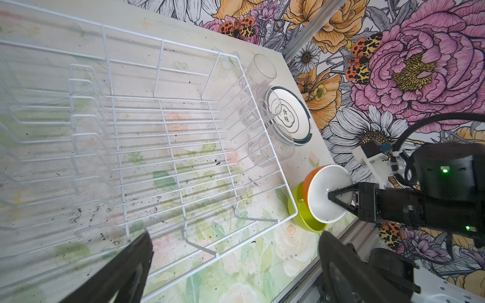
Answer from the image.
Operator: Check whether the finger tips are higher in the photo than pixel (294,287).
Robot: Yes.
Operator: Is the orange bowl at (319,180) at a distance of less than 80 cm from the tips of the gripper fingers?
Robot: Yes.
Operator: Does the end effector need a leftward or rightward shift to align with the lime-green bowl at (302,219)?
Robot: right
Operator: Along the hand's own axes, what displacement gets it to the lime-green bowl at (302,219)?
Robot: 14.9 cm right, 21.6 cm down and 20.5 cm forward.
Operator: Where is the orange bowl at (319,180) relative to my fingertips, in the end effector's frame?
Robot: 18.2 cm right, 13.9 cm down and 23.2 cm forward.
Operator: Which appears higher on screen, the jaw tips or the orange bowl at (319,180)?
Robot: The orange bowl at (319,180).
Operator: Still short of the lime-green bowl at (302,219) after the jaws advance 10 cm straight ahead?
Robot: Yes.
